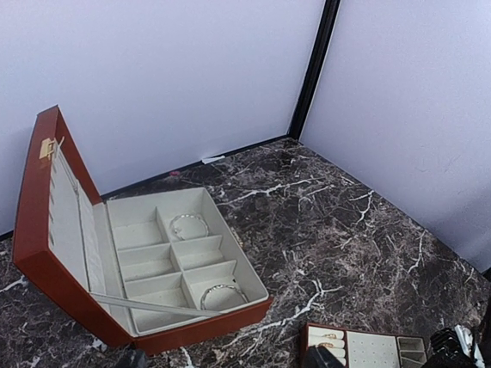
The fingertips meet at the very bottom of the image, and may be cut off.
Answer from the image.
Q1. The open jewelry box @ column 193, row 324: still ahead of the fingertips after they advance 0.22 m in the direction they face? Yes or no?
A1. No

Q2. Lateral shift needed to align the end effector with the open jewelry box? Report lengths in m. Tell me briefly.
A2. Roughly 0.033 m left.

